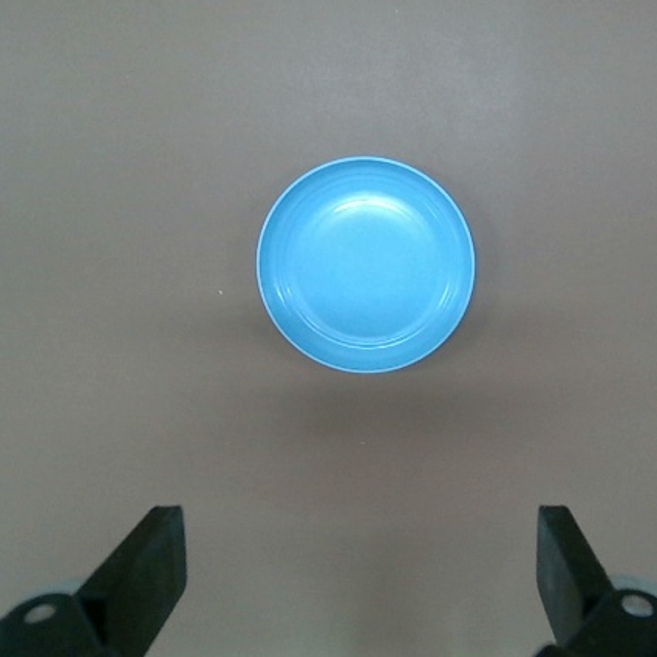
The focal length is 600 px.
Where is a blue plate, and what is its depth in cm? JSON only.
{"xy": [367, 251], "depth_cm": 55.5}
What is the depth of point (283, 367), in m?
0.580
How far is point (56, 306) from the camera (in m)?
0.568
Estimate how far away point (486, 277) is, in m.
0.567
